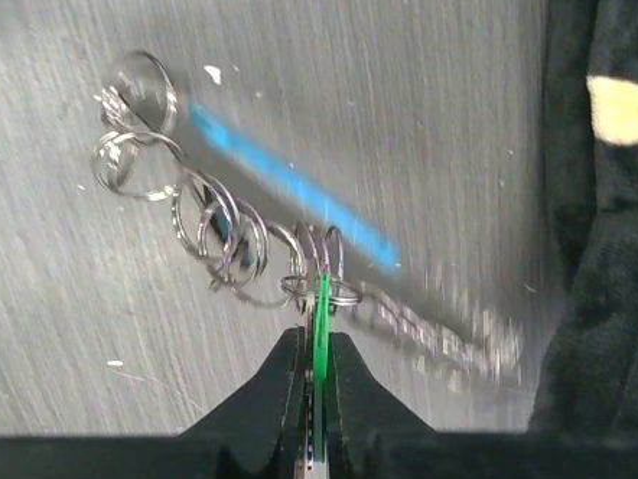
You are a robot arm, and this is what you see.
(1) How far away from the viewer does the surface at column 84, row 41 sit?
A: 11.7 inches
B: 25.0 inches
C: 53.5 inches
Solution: A
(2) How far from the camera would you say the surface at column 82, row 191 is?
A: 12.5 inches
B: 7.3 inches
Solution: A
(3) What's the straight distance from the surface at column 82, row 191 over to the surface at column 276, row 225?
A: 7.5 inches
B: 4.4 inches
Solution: B
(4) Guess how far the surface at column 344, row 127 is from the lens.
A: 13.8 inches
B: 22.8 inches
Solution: A
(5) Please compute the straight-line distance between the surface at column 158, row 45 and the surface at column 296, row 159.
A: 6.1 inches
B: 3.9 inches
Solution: B
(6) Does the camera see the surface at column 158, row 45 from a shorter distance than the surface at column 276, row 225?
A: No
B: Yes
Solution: B
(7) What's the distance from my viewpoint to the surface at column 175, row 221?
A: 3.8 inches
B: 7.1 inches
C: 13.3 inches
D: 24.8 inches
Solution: C
